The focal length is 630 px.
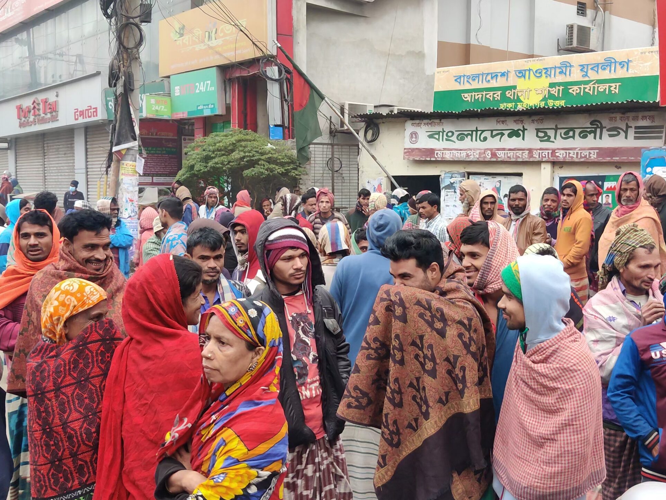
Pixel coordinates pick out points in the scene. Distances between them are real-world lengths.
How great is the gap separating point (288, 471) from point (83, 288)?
1.21 metres

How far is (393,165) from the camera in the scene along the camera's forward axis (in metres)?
16.5

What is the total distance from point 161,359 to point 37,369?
18.9 inches

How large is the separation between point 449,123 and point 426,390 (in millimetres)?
13102

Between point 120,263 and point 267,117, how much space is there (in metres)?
12.2

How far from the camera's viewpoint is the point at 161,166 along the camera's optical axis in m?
22.2

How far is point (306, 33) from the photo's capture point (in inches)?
703

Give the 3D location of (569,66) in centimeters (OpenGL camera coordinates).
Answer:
(556, 430, -1466)

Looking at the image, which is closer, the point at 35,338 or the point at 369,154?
the point at 35,338

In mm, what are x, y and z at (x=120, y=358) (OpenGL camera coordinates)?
(-847, -432, -2574)

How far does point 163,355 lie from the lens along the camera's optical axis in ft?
8.34

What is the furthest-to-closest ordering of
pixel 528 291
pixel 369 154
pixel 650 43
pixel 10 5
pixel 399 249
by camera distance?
pixel 10 5
pixel 650 43
pixel 369 154
pixel 399 249
pixel 528 291

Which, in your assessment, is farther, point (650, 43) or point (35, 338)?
point (650, 43)

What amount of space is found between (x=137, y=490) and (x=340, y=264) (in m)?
2.07

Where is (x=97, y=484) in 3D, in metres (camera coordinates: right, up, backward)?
(-0.91, -0.91, -2.51)

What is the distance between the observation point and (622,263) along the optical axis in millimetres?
3225

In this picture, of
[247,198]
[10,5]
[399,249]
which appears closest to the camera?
[399,249]

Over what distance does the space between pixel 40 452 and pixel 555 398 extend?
1.97 meters

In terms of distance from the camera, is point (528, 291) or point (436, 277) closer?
point (528, 291)

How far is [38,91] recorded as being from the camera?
26.6 m

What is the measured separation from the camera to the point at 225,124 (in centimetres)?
1950

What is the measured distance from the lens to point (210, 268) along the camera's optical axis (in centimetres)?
391

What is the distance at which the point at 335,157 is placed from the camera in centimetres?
1793
